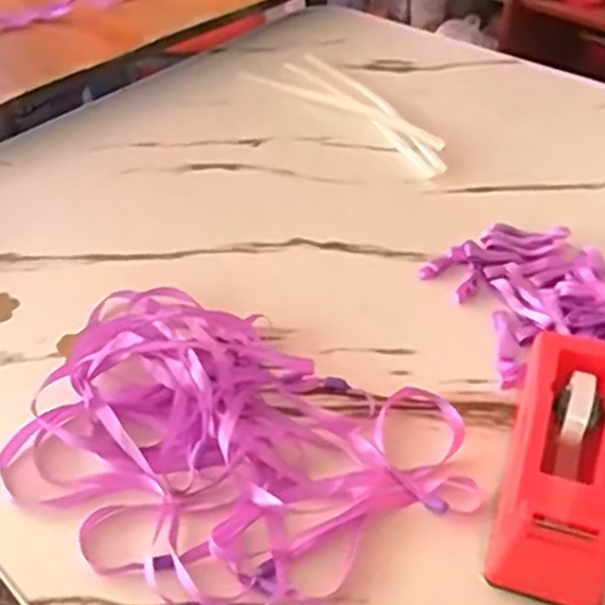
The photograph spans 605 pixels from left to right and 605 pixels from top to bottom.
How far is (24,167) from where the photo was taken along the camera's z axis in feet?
2.640

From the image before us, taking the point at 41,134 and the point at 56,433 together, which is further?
the point at 41,134

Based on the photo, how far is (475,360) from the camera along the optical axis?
1.750 feet

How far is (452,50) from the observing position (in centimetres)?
91.5

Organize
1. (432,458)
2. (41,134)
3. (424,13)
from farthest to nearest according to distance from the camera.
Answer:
(424,13) > (41,134) > (432,458)

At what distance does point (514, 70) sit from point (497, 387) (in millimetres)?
498

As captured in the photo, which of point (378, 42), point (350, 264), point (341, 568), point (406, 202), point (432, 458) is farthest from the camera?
point (378, 42)

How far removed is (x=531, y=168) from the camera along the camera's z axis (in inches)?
29.14

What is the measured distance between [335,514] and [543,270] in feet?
0.939

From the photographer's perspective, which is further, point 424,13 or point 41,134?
point 424,13

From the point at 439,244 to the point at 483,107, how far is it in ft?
0.785

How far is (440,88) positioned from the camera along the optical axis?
88.5 centimetres

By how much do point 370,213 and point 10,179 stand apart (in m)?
0.404

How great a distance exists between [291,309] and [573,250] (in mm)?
237

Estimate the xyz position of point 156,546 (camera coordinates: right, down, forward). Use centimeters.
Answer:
(-8.7, 14.5, 42.0)

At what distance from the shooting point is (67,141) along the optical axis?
819 mm

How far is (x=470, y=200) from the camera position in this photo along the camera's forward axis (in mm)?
703

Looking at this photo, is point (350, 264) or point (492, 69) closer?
point (350, 264)

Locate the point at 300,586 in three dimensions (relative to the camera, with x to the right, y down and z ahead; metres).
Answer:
(-0.001, 0.162, 0.405)

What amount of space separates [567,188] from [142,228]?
1.406ft

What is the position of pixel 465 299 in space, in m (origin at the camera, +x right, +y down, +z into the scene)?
(0.131, -0.002, 0.583)

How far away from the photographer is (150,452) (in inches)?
18.59

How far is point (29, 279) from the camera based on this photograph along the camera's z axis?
634 millimetres
